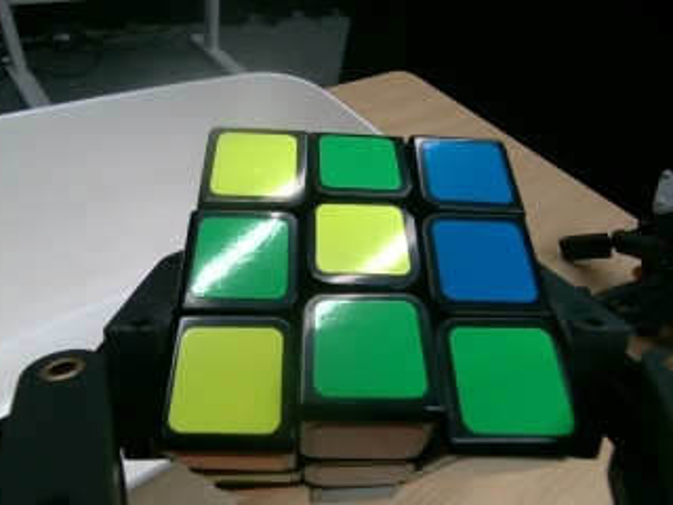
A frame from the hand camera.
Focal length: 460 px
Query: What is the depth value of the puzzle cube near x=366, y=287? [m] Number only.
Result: 0.076
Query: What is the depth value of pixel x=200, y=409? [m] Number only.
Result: 0.062
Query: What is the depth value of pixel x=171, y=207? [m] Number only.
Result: 0.291
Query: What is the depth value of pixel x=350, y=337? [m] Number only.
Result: 0.069
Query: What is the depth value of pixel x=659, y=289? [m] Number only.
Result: 0.340
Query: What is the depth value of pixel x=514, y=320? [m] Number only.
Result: 0.074
